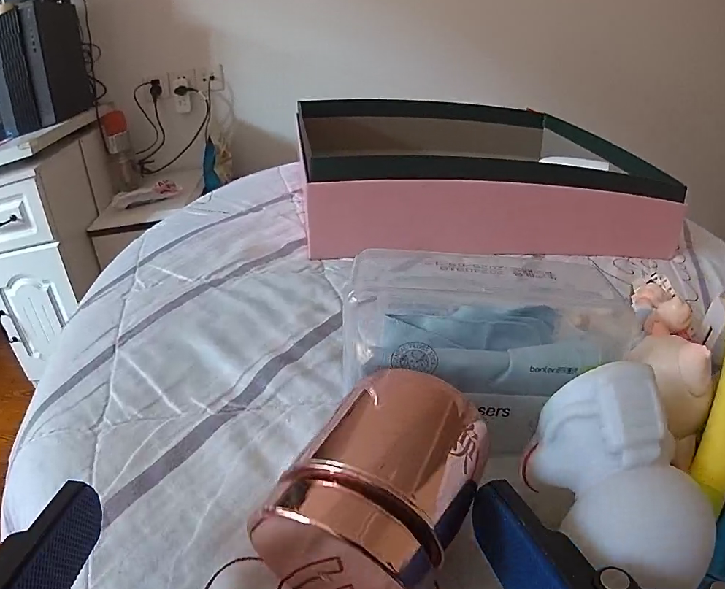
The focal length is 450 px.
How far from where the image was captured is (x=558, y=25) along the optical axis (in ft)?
4.193

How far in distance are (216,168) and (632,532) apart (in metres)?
1.286

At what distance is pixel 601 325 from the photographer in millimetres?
137

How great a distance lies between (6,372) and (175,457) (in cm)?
151.9

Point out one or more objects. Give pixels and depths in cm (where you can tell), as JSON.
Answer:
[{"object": "rose-gold metal can", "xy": [376, 498], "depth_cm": 8.5}, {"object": "white figurine", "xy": [623, 480], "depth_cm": 8.7}, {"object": "clear packet box", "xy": [483, 325]}]

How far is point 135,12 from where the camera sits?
1.060 meters

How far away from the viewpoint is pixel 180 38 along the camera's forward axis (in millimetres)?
1141

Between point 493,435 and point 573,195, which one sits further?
point 573,195

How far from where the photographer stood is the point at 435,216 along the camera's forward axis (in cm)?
25.4

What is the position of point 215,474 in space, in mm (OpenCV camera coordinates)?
(-45, 56, 126)

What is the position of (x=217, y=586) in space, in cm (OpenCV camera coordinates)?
(-3.5, 7.6, 9.4)

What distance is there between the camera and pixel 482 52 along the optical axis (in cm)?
131.4

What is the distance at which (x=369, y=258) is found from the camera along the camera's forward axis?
25.2 cm

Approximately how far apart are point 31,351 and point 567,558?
53.15 inches

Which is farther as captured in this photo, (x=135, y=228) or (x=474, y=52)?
(x=474, y=52)

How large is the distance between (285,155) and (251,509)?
1.398 metres

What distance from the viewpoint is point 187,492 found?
0.390 ft

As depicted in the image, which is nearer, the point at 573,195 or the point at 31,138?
the point at 573,195
